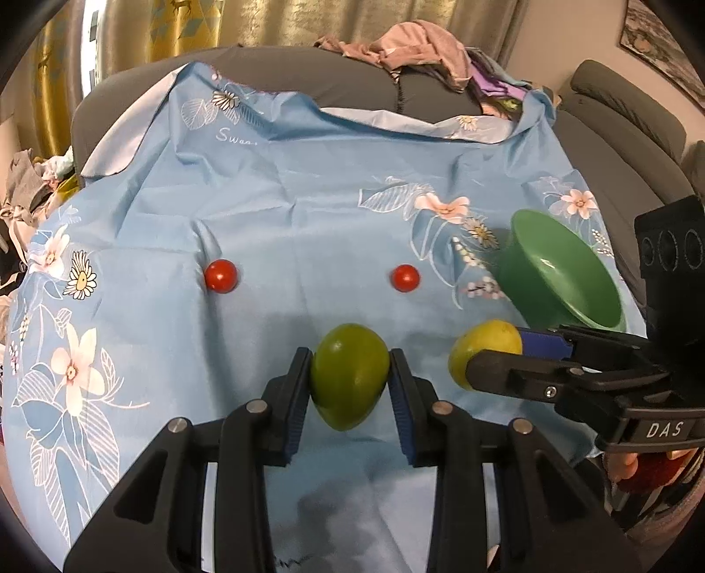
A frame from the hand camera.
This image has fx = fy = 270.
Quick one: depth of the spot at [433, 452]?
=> Approximately 6.4 cm.
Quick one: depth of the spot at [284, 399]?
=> Around 8.1 cm.
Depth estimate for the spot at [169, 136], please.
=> It's 34.0 cm away.
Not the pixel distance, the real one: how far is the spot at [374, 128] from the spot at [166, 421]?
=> Best guess: 62.0 cm.
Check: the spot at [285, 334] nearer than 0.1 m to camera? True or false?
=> False.
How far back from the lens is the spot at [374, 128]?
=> 52.5 cm or so.
